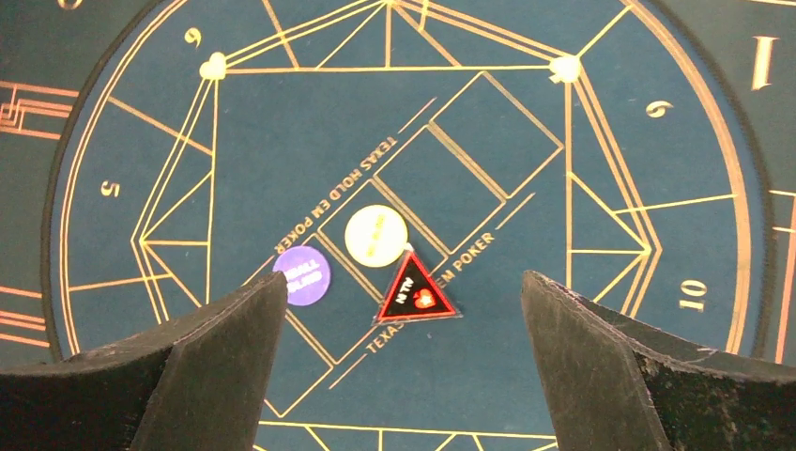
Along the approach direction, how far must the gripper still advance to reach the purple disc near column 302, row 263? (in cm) About 12.3 centimeters.
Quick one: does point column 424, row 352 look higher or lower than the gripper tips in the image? Lower.
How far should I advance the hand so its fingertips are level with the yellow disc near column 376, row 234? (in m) About 0.137 meters.
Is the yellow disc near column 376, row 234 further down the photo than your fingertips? No.
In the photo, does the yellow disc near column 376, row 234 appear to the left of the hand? Yes.
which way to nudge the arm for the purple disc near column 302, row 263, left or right Left.
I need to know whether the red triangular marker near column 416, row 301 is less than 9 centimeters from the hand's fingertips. No.
